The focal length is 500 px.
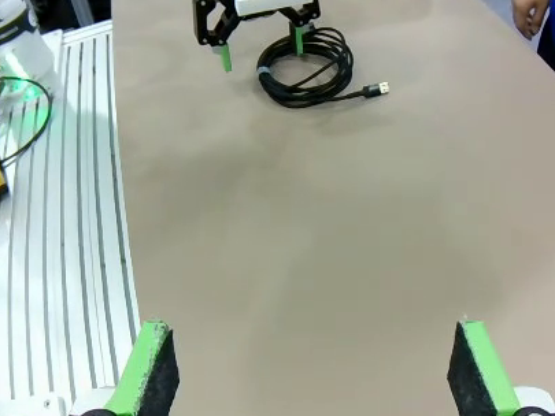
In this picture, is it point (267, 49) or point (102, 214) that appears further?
point (102, 214)

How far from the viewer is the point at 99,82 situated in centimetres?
89.4

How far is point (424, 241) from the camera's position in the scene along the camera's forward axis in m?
0.467

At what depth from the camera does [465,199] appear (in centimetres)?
49.4

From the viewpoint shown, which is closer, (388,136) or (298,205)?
(298,205)

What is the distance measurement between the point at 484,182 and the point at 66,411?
551mm

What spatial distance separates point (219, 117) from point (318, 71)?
0.141 meters

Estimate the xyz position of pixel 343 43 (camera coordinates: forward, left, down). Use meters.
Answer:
(0.628, -0.086, -0.220)

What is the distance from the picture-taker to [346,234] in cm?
47.8

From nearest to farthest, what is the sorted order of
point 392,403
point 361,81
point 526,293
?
point 392,403
point 526,293
point 361,81

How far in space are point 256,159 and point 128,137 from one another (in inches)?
6.58

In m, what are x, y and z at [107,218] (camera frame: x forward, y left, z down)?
(0.696, 0.249, 0.015)

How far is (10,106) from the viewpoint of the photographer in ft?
2.859

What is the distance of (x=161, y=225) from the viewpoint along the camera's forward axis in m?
0.501

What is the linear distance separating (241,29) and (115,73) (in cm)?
19.6

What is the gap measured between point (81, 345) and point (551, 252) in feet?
1.837

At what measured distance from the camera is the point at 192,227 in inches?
19.50

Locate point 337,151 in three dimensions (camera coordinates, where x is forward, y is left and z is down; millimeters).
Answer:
(543, -67, -63)

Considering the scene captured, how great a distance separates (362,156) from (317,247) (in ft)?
0.417

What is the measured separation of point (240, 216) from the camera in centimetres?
50.0

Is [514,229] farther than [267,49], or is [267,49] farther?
[267,49]

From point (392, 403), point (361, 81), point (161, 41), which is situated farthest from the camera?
point (161, 41)

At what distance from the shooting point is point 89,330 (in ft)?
1.938
